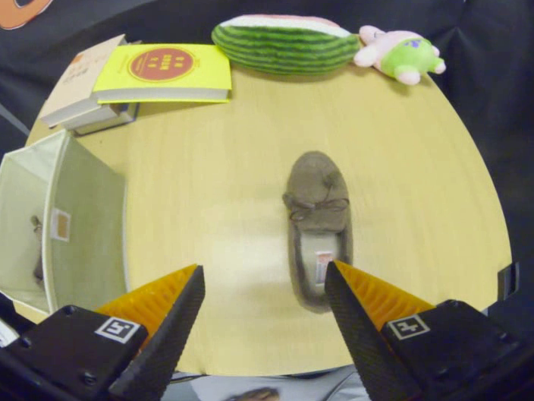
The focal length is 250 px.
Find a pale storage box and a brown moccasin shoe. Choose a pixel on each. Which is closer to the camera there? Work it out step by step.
Pale storage box: at (61, 220), depth: about 22.9 cm
Brown moccasin shoe: at (317, 224), depth: about 26.3 cm
Compare the depths: 22.9 < 26.3
Closer: pale storage box
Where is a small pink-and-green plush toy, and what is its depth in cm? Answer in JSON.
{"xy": [403, 55], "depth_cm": 38.5}
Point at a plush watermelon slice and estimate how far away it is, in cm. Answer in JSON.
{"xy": [285, 44], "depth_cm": 39.4}
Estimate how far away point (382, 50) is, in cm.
41.9
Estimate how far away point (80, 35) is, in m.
0.470
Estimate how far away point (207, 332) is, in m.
0.275
